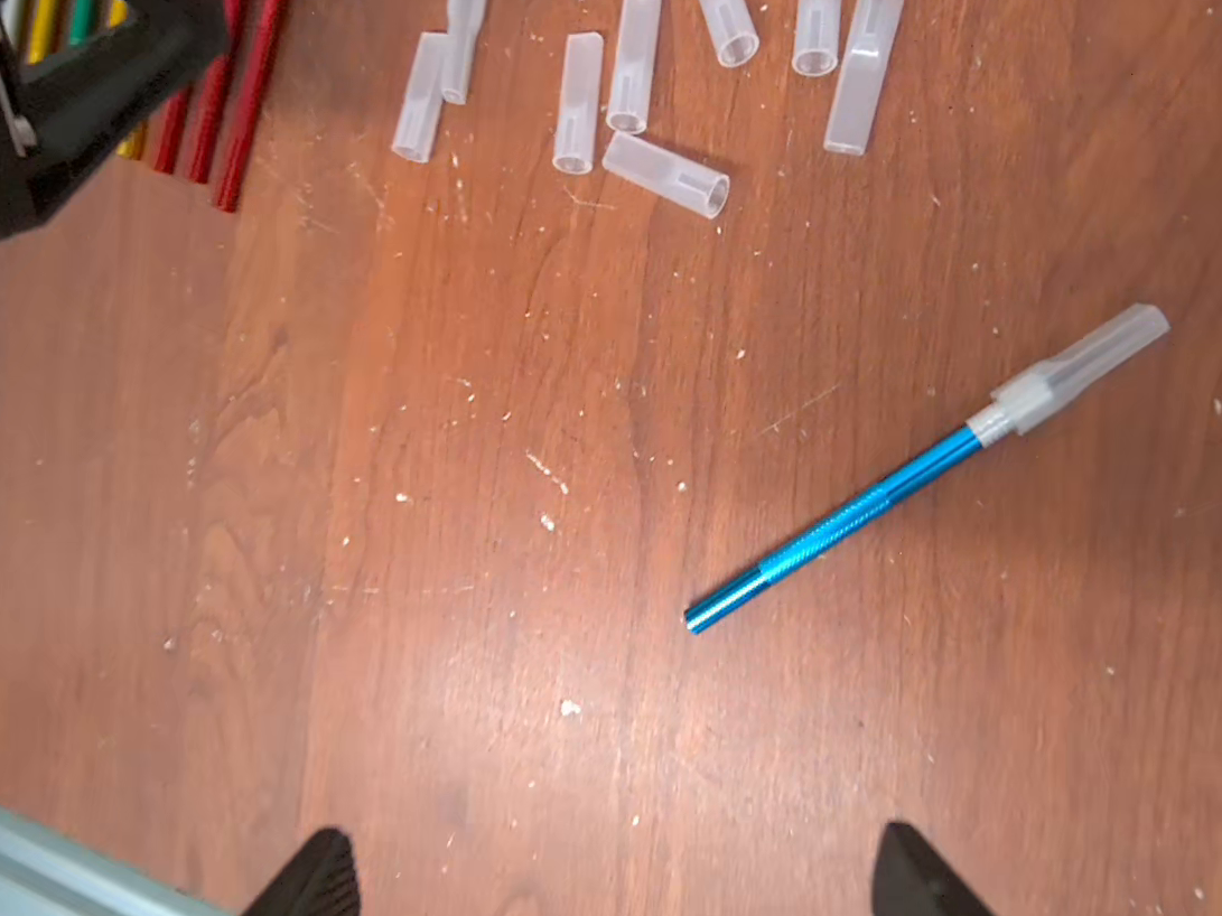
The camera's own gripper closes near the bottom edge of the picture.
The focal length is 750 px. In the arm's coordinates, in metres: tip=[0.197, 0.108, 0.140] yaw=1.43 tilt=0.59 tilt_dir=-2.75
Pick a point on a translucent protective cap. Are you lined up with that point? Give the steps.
Translucent protective cap: at (1045, 388)
Where the gripper would land: (765, 646)
Error right in the picture ≈ 0.072 m
Error up in the picture ≈ 0.069 m
Picture right, in the arm's axes = (cos(yaw), sin(yaw)) = (cos(1.43), sin(1.43)) = (0.140, 0.990)
Picture up, in the arm's axes = (-sin(yaw), cos(yaw)) = (-0.990, 0.140)
Move = error right · picture right + error up · picture up = 0.072 · (0.140, 0.990) + 0.069 · (-0.990, 0.140) = (-0.058, 0.081) m
New position = tip + move = (0.197, 0.108) + (-0.058, 0.081) = (0.139, 0.189) m
Length of the move = √((-0.058)² + 0.081²) = 0.100 m
Lined up (within 0.02 m)? 0.100 ≥ 0.02, so no
